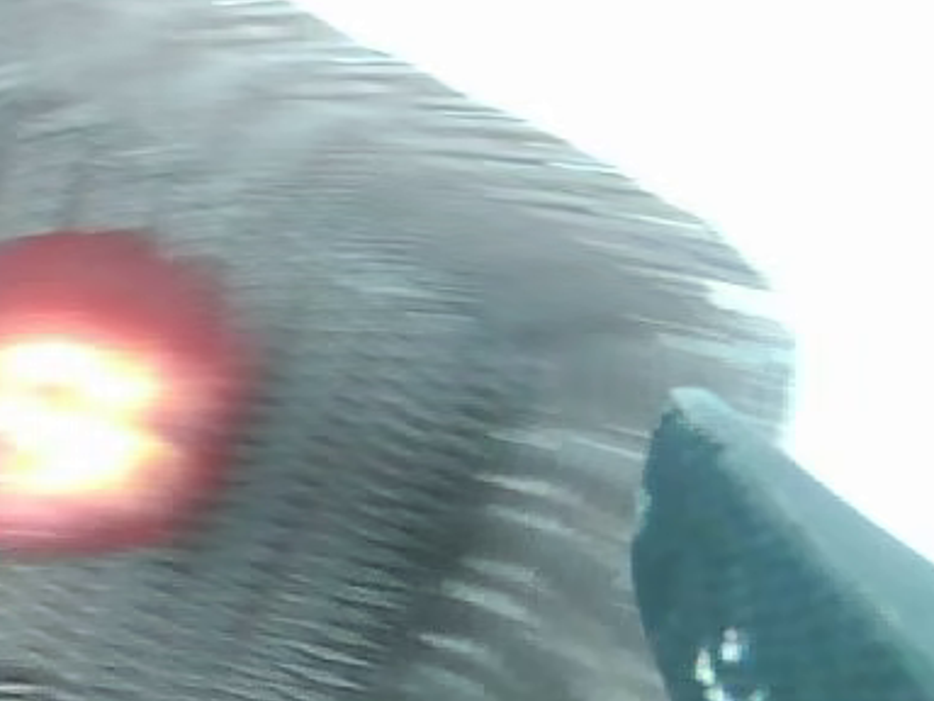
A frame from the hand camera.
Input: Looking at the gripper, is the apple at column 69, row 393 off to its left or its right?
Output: Should be left.
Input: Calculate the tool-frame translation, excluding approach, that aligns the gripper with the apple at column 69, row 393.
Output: Move 4.3 cm left and 3.6 cm down.
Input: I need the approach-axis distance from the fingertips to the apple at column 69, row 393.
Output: Around 8.1 cm forward.
